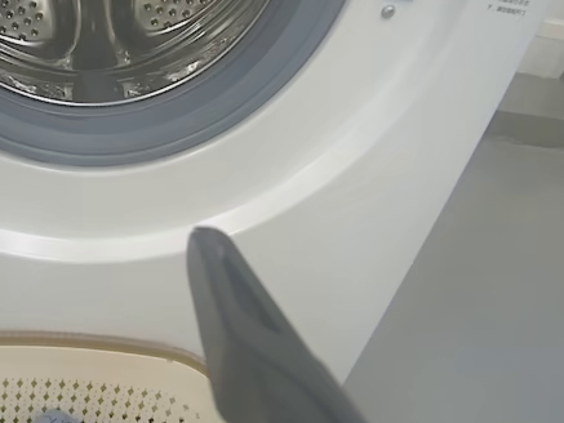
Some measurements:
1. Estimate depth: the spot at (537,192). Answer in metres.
1.248
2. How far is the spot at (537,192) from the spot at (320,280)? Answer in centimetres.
80.9
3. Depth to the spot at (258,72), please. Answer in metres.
0.427
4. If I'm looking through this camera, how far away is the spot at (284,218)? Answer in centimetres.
49.0
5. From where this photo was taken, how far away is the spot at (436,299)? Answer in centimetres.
92.1
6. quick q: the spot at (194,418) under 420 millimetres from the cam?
no
